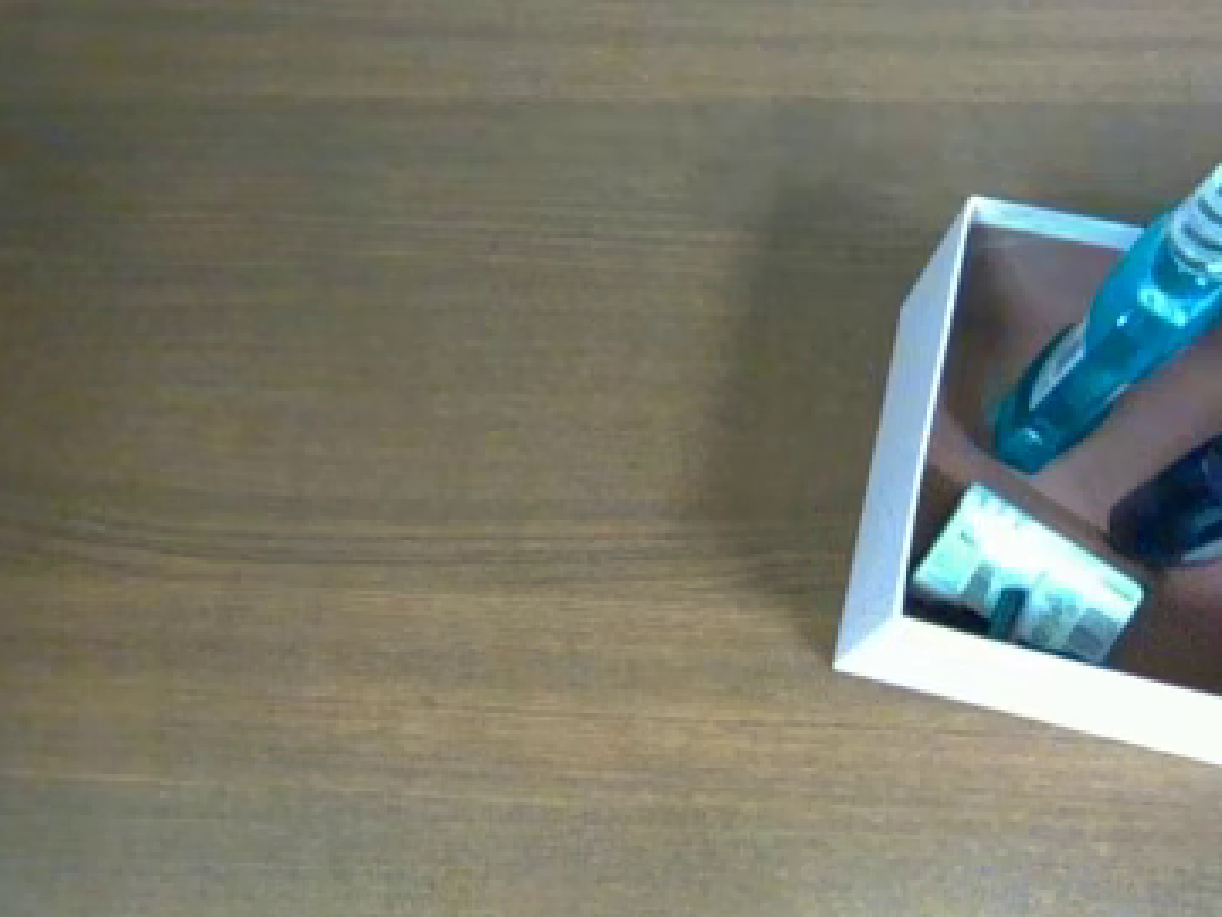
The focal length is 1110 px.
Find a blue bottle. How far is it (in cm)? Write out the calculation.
Location: (1169, 290)
Opposite edges: (1110, 275), (1188, 341)
Apparent span = √((1188 − 1110)² + (341 − 275)²) = 102 px
Physical span ≈ 3.7 cm
Distance from the camera = focal length × physical span / apparent span = 1110 × 3.7 / 102 = 40.3 cm
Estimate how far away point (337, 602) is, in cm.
52.6
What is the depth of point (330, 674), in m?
0.517
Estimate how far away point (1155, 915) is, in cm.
46.8
